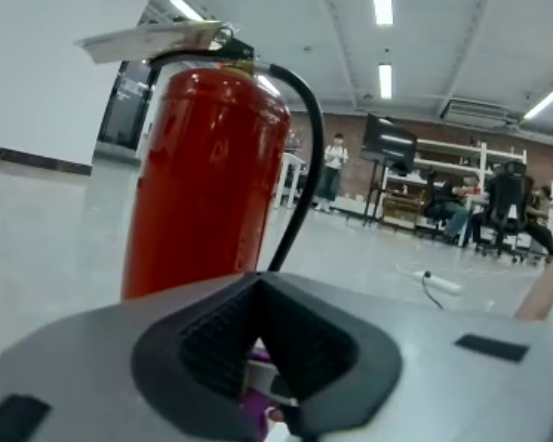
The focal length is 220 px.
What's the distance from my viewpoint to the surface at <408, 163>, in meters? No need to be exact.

3.4

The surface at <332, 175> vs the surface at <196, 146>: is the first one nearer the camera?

no

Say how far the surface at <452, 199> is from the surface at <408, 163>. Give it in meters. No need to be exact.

0.9

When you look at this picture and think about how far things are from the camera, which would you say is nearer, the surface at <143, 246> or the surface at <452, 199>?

surface at <143, 246>

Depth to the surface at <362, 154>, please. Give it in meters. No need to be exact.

3.2

